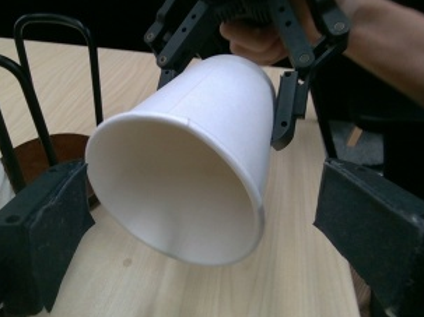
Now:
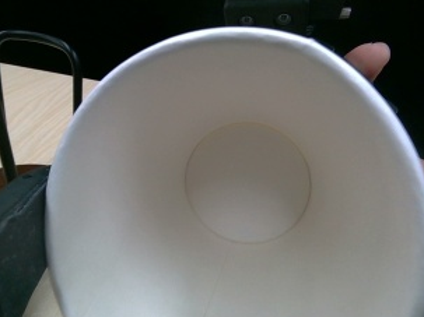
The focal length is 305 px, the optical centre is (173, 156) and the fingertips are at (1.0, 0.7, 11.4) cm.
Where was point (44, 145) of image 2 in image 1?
[71, 115]
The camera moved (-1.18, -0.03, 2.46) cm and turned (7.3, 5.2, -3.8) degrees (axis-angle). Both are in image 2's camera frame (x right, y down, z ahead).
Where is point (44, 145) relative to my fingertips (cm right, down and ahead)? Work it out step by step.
In image 1: (71, 115)
Lens distortion: small
Without the rotation = (71, 115) rotated by (-7.3, -5.2, 3.8) degrees = (42, 146)
Parallax in x = 42 − 44 = -2 px, too small to triangulate
Estimated depth ≈ 33.3 cm
Right of the camera = (x − centre x) × depth / focal length = (44 − 173) × 33.3 / 305 = -14.1 cm
Down from the camera = (y − centre y) × depth / focal length = (145 − 156) × 33.3 / 305 = -1.2 cm
Offset = (right, down, depth) − fingertips = (-14.1, -1.2, 33.3) − (1.0, 0.7, 11.4) = (-15.1, -1.9, 21.9) cm
Between the fingers? no
